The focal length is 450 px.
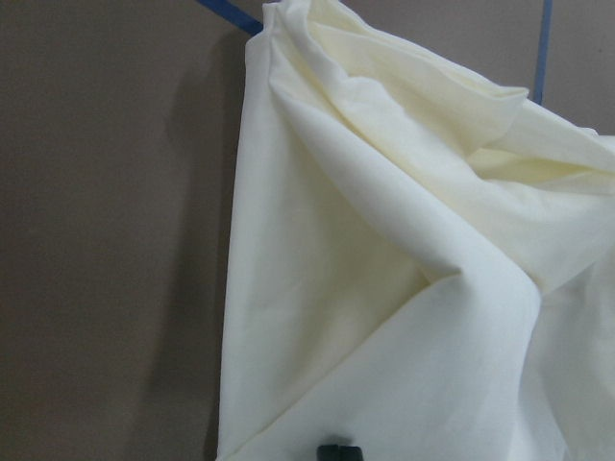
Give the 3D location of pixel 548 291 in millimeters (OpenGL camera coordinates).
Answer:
(131, -32, -244)

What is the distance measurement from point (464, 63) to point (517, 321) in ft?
0.638

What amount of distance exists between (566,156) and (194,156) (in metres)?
0.195

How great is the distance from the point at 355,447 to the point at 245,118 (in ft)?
0.459

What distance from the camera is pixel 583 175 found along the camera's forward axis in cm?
24.2

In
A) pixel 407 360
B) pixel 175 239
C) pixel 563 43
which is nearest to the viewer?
pixel 407 360

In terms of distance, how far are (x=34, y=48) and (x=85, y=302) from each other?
10.6 centimetres

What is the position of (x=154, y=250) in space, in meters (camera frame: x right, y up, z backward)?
(-0.065, -0.007, -0.190)

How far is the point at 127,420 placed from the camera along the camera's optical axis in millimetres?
173

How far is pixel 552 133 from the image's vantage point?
9.36 inches

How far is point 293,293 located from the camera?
19.6 cm

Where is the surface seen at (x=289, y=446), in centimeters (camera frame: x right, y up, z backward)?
(-0.7, -8.3, -17.3)

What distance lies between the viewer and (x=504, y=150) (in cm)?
23.8

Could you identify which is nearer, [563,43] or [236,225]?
[236,225]

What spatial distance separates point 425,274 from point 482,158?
8.6cm

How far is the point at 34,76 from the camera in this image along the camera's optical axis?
0.592 feet

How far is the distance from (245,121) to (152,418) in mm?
128

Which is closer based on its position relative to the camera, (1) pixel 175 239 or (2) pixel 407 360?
(2) pixel 407 360

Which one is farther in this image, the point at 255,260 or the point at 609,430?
the point at 609,430

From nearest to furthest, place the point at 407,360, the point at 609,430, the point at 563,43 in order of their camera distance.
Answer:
the point at 407,360 < the point at 609,430 < the point at 563,43

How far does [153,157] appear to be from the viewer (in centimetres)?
19.7

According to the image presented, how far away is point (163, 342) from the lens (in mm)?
185

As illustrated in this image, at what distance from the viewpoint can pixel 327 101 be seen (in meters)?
0.192
